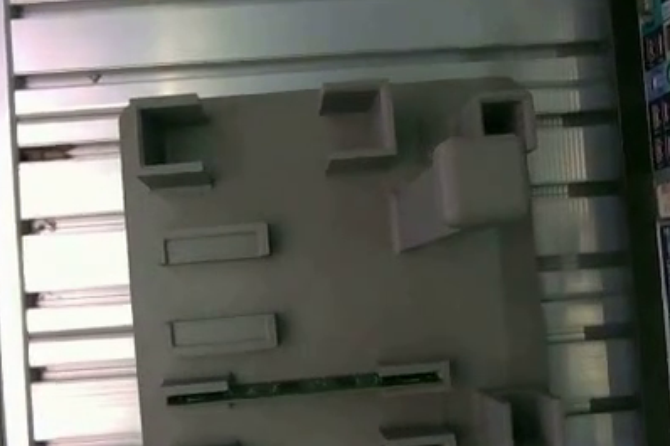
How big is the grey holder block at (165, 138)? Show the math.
Real size: about 4.4 cm
Edges: (163, 98), (169, 188)
Size in the image = sqrt((169 - 163)^2 + (188 - 98)^2) = 90 px
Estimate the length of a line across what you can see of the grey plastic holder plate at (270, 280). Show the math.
Real size: about 21.6 cm
Edges: (134, 298), (536, 263)
Size in the image = sqrt((536 - 134)^2 + (298 - 263)^2) = 404 px
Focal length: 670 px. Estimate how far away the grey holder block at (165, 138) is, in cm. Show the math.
Distance from the camera = focal length * real size / size in the image = 670 * 4.4 / 90 = 32.8 cm
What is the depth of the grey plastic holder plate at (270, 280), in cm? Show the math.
Distance from the camera = focal length * real size / size in the image = 670 * 21.6 / 404 = 35.8 cm
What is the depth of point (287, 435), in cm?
34.9
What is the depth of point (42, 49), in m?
0.362
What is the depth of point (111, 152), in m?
0.364
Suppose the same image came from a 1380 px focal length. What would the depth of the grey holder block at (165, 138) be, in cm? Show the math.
Distance from the camera = focal length * real size / size in the image = 1380 * 4.4 / 90 = 67.5 cm
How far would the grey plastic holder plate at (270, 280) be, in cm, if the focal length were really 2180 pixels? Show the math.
Distance from the camera = focal length * real size / size in the image = 2180 * 21.6 / 404 = 116.6 cm
